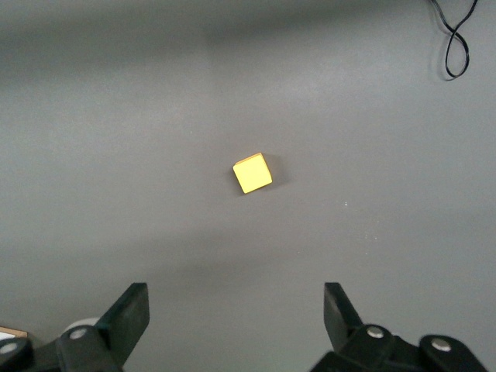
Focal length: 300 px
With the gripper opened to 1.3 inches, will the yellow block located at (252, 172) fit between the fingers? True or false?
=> False
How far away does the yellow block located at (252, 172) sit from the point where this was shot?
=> About 19.5 inches
